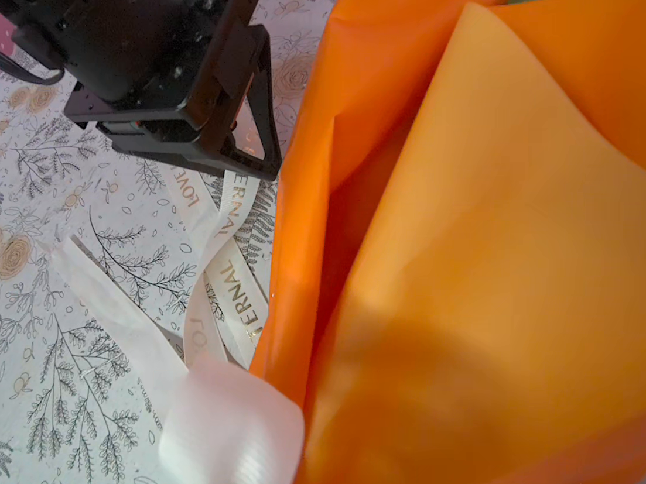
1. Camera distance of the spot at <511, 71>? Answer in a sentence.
The spot at <511, 71> sits 14.7 cm from the camera.
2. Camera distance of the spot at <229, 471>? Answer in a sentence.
The spot at <229, 471> sits 7.5 cm from the camera.
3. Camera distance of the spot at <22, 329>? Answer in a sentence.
The spot at <22, 329> sits 24.3 cm from the camera.
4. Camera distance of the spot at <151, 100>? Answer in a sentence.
The spot at <151, 100> sits 15.3 cm from the camera.
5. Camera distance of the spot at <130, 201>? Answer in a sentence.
The spot at <130, 201> sits 27.8 cm from the camera.
